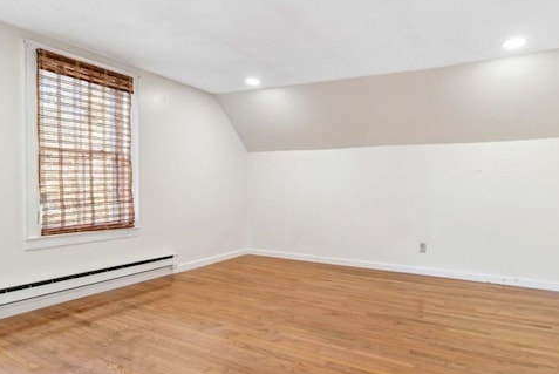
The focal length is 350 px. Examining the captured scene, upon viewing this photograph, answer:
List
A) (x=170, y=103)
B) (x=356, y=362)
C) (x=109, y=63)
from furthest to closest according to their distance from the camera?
1. (x=170, y=103)
2. (x=109, y=63)
3. (x=356, y=362)

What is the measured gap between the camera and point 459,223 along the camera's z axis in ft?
13.4

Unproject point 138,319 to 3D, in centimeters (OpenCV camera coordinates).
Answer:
(-114, 108, 286)

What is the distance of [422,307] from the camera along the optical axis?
3101 mm

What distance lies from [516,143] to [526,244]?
3.71 feet

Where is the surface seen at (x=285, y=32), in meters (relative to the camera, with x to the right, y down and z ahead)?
(0.05, -1.24, 2.81)

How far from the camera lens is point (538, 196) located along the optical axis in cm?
367

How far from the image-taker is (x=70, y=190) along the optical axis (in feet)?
10.8

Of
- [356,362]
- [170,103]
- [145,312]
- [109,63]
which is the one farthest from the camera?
[170,103]

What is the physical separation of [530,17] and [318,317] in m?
2.77

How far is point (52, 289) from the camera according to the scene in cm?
311

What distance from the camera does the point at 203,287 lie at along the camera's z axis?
12.4ft

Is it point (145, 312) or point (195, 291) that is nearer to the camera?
point (145, 312)

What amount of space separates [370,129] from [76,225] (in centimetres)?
346

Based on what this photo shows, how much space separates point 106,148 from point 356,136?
299 centimetres

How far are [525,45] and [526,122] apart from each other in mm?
1017

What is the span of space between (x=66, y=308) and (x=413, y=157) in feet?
13.3

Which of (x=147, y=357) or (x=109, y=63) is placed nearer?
(x=147, y=357)

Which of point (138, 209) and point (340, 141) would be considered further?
point (340, 141)

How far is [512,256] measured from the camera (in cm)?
380

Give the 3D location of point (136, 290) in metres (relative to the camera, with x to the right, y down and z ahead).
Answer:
(-1.49, 1.08, 3.68)

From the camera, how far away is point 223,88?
4584mm

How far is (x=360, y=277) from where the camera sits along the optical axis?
4.20 m
